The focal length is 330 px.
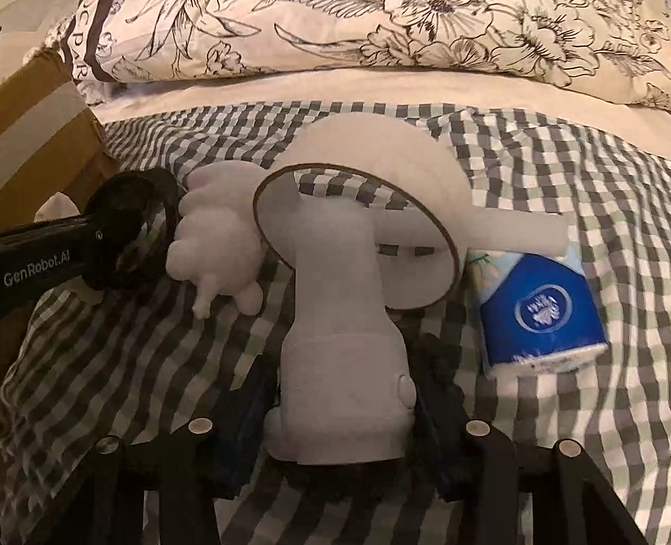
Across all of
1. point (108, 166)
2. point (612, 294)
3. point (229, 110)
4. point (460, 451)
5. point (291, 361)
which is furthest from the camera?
point (229, 110)

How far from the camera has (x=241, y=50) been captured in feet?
0.943

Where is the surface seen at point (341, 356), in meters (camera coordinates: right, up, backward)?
(0.002, -0.023, -0.088)

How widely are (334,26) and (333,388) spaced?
12.68 inches

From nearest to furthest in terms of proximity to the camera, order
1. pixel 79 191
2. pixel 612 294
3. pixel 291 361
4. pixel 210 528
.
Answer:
pixel 210 528 < pixel 291 361 < pixel 612 294 < pixel 79 191

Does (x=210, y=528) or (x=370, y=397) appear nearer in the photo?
(x=210, y=528)

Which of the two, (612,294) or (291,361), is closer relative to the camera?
(291,361)

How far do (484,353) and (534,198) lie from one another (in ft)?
0.337

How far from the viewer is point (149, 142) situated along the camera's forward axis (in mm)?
264

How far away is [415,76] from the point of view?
274 millimetres

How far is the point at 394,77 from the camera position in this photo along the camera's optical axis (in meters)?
0.277

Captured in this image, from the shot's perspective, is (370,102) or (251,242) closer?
(251,242)

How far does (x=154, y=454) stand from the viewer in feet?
0.211

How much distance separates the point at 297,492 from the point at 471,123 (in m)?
0.240

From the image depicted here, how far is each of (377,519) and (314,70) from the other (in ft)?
1.246

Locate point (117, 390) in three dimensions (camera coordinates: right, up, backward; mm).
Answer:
(-115, -61, -136)

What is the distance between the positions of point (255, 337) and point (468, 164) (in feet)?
0.519

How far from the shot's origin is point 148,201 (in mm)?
143

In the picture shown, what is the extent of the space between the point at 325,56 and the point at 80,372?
34.3 centimetres

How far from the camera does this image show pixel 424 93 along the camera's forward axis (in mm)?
250

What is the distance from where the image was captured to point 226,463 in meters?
0.065

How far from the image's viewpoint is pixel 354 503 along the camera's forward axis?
98mm

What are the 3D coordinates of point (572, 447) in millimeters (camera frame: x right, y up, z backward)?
(61, -45, -58)
